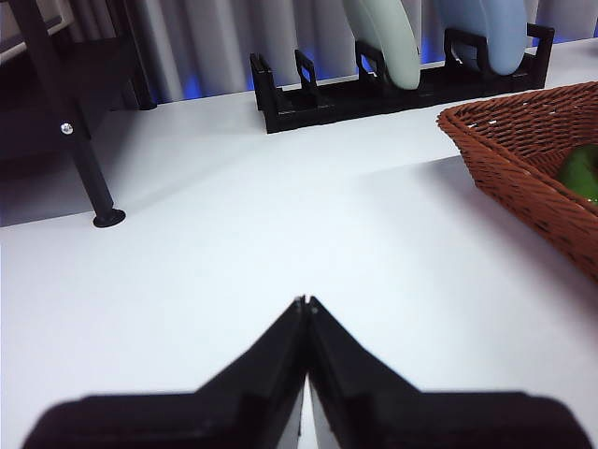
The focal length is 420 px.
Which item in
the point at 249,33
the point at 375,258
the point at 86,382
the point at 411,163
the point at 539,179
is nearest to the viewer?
the point at 86,382

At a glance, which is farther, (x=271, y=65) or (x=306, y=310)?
(x=271, y=65)

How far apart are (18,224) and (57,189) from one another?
0.226 feet

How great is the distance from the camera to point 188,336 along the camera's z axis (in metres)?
0.27

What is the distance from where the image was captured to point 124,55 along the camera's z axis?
553 mm

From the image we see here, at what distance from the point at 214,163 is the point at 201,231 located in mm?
141

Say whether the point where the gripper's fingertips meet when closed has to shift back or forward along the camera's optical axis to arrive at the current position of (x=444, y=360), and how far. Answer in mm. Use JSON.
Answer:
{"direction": "forward", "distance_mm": 102}

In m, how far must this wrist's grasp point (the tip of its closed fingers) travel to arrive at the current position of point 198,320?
0.16

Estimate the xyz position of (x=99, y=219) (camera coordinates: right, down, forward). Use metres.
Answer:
(-0.187, -0.005, 0.386)

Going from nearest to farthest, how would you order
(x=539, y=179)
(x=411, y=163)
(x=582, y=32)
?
(x=539, y=179) → (x=411, y=163) → (x=582, y=32)

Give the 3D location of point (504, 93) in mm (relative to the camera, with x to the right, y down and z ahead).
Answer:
(274, -183, 590)

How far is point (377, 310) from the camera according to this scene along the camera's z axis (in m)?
0.27

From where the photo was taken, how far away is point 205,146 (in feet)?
1.74

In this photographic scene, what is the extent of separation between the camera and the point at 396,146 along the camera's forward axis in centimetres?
47.9

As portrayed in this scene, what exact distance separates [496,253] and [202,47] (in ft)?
1.96

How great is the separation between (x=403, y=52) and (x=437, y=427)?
0.53 meters

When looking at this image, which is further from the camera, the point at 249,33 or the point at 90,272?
the point at 249,33

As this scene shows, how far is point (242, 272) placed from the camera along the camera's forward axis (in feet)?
1.03

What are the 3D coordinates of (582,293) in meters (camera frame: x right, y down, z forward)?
(0.173, 0.043, 0.267)

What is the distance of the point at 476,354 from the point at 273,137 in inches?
14.81

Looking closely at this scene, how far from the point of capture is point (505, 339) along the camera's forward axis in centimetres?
24.3

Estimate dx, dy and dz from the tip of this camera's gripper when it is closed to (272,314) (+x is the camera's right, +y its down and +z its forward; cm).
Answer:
(-2.2, 3.1, 14.3)

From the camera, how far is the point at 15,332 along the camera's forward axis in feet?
0.93

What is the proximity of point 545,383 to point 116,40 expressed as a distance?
0.64 meters

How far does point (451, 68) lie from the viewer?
649 millimetres

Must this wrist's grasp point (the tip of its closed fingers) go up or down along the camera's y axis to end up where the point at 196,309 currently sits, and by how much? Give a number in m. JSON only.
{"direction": "down", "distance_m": 0.030}
